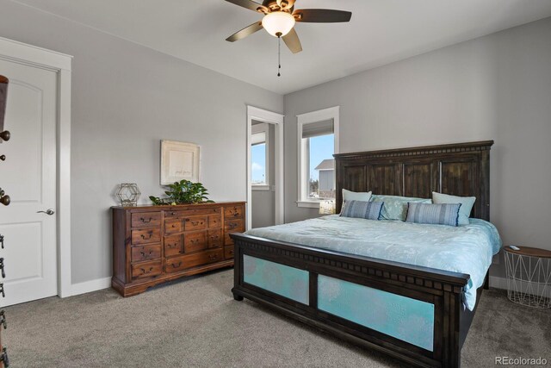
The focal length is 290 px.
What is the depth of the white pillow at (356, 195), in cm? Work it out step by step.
Edges: (342, 195), (371, 195)
Physical span ≈ 42.0 cm
Apparent span = 371 - 342 = 29 px
Depth = focal length × physical span / apparent span = 290 × 42.0 / 29 = 420.0 cm
